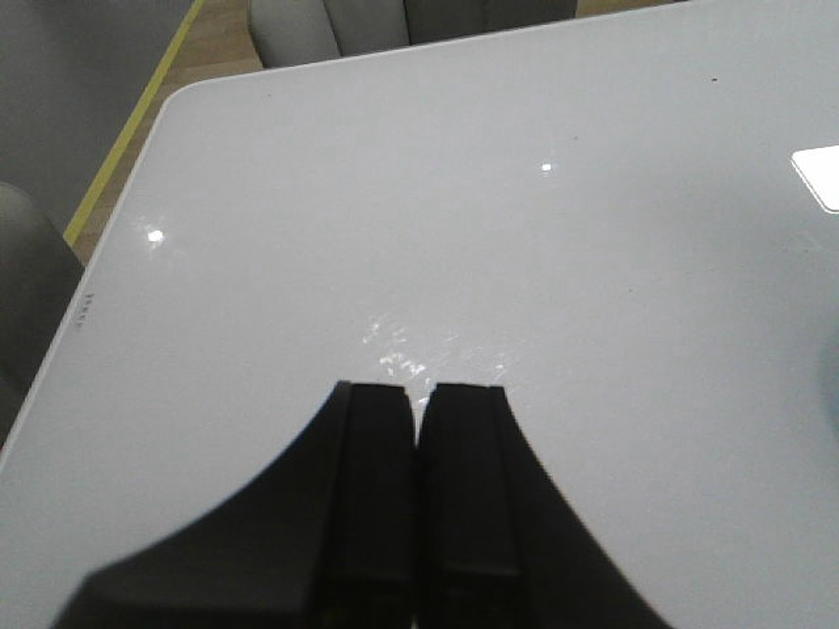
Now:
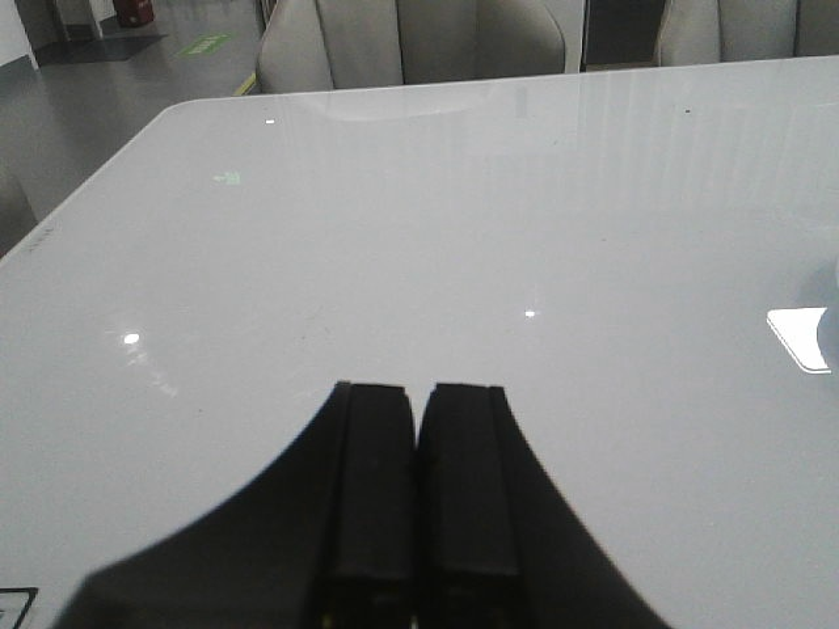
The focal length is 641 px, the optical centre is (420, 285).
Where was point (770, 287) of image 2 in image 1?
[797, 355]
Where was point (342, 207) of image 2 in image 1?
[370, 249]
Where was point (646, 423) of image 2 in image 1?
[681, 539]
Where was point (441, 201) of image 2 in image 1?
[467, 236]
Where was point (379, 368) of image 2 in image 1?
hidden
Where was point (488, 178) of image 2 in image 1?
[512, 199]
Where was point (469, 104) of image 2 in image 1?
[483, 76]
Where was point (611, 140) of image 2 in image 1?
[636, 133]
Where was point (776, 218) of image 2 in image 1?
[807, 252]
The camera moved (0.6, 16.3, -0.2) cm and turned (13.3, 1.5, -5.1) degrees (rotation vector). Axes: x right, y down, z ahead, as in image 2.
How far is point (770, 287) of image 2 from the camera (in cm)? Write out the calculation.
In image 1: (797, 355)
Lens distortion: small
Without the rotation = (797, 355) rotated by (-13.3, -1.5, 5.1) degrees = (782, 545)
Disparity in y = 545 - 287 = 258 px
Pixels from centre = 545 - 285 = 260 px
Depth = (focal length * move down - pixels from centre * move ahead) / disparity = (641 * 16.3 - 260 * (-0.2)) / 258 = (10448.3 - (-52)) / 258 = 10500.3 / 258 = 40.7 cm
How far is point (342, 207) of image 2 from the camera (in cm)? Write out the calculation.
In image 1: (370, 249)
Lens distortion: small
Without the rotation = (370, 249) rotated by (-13.3, -1.5, 5.1) degrees = (349, 394)
Disparity in y = 394 - 207 = 187 px
Pixels from centre = 394 - 285 = 109 px
Depth = (focal length * move down - pixels from centre * move ahead) / disparity = (641 * 16.3 - 109 * (-0.2)) / 187 = (10448.3 - (-21.8)) / 187 = 10470.1 / 187 = 56.0 cm
